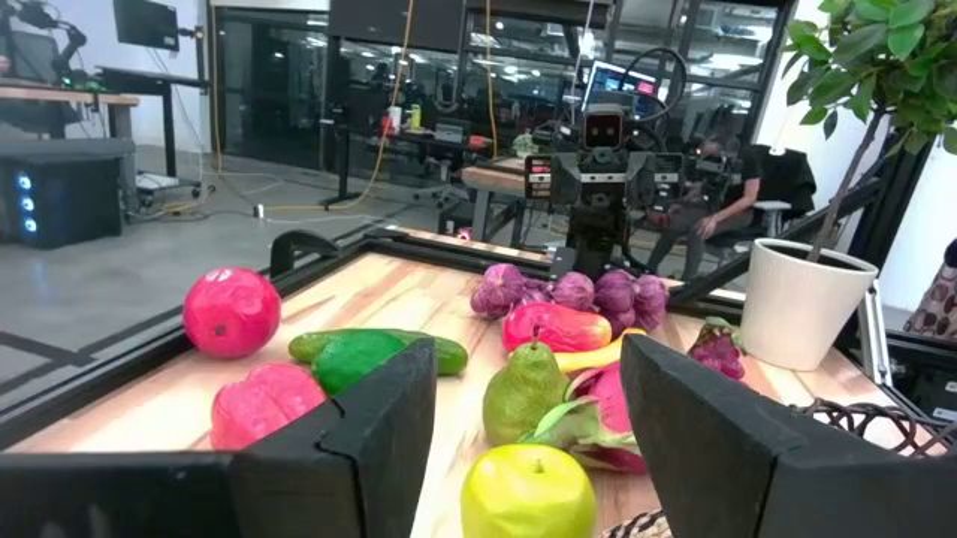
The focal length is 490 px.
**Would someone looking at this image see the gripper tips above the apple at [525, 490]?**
Yes.

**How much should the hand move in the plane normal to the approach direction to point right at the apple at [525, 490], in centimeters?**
1.1 centimeters right; 13.5 centimeters down.

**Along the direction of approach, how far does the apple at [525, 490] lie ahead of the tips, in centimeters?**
Roughly 9.9 centimeters.

